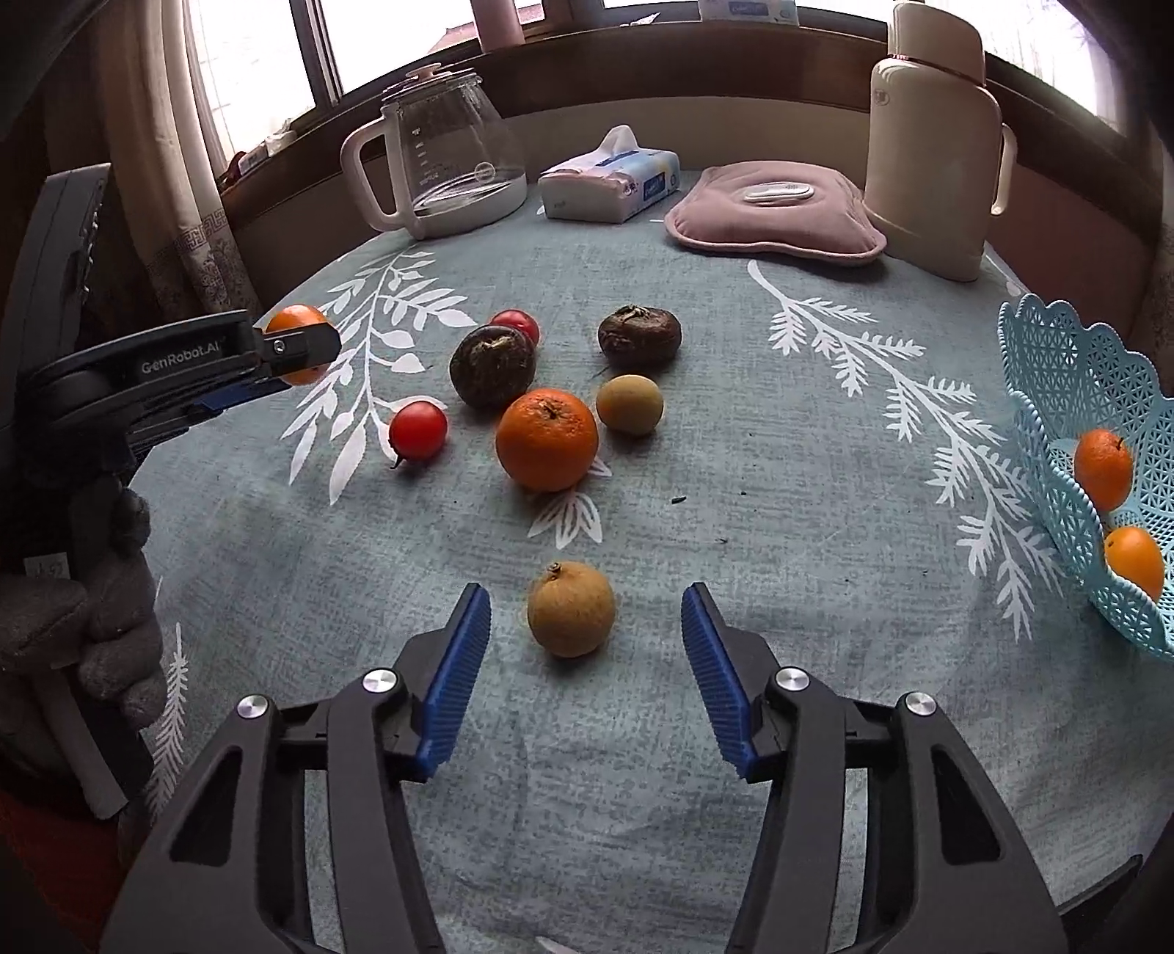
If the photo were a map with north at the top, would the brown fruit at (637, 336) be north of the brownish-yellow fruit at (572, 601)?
Yes
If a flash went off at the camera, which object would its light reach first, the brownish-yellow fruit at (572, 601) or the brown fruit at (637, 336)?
The brownish-yellow fruit
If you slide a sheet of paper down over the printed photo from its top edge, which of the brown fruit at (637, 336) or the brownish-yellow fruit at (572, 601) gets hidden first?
The brown fruit
